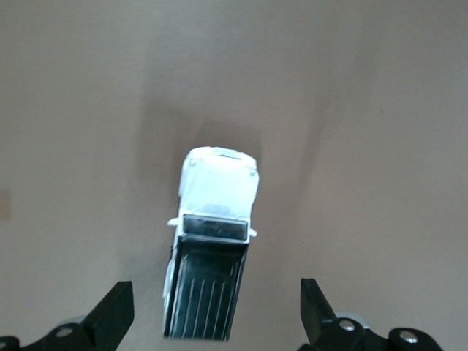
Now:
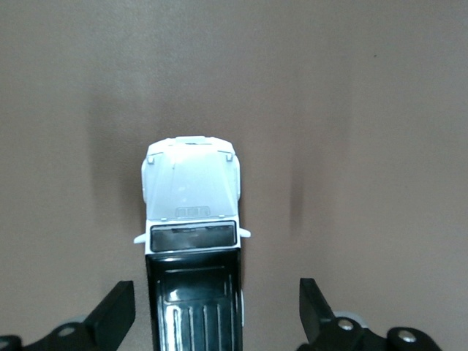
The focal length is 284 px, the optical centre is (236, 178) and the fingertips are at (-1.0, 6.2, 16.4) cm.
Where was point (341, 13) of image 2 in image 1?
[362, 73]
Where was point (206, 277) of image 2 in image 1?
[219, 261]
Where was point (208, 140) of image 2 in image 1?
[239, 155]
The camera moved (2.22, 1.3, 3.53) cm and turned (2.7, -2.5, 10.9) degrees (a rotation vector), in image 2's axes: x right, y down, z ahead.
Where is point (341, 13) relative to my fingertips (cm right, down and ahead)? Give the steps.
Match in image 1: (362, 73)
Lens distortion: small
With the camera's turn undone = (362, 73) rotated by (-2.7, 2.5, -10.9) degrees = (354, 63)
Parallax in y = 63 - 13 = 50 px
Pixels from centre = 63 - 178 = -115 px
Depth = (focal length * move down - pixels from centre * move ahead) / parallax = (284 * 1.3 - (-115) * 3.53) / 50 = (369.2 - (-405.95)) / 50 = 775.15 / 50 = 15.5 cm
Right of the camera = (x - centre x) * depth / focal length = (341 - 236) * 15.5 / 284 = 5.7 cm
Down from the camera = (y - centre y) * depth / focal length = (13 - 178) * 15.5 / 284 = -9.0 cm
Offset = (right, down, depth) - fingertips = (5.7, -9.0, 15.5) - (-1.0, 6.2, 16.4) = (6.7, -15.2, -0.9) cm
Between the fingers? no
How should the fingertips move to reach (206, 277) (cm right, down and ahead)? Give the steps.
Match in image 1: (219, 261)
Lens distortion: small
With the camera's turn undone = (219, 261) rotated by (-2.7, 2.5, -10.9) degrees = (249, 276)
Parallax in x = 249 - 206 = 43 px
Pixels from centre = 249 - 236 = 13 px
Depth = (focal length * move right - pixels from centre * move ahead) / parallax = (284 * 2.22 - 13 * 3.53) / 43 = (630.48 - 45.89) / 43 = 584.59 / 43 = 13.6 cm
Right of the camera = (x - centre x) * depth / focal length = (206 - 236) * 13.6 / 284 = -1.4 cm
Down from the camera = (y - centre y) * depth / focal length = (277 - 178) * 13.6 / 284 = 4.7 cm
Offset = (right, down, depth) - fingertips = (-1.4, 4.7, 13.6) - (-1.0, 6.2, 16.4) = (-0.4, -1.5, -2.8) cm
Between the fingers? maybe
